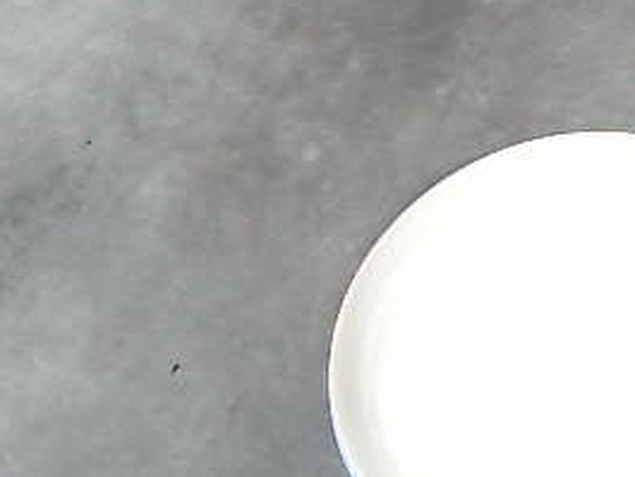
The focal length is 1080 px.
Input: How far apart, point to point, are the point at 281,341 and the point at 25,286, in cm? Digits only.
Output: 16.4
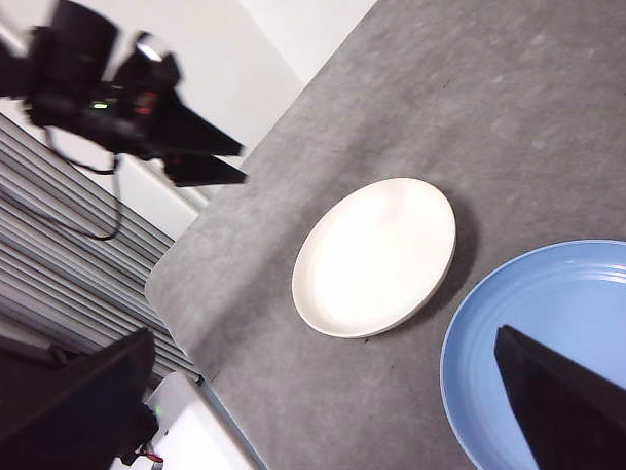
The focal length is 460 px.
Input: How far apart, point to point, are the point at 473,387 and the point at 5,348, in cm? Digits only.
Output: 43.0
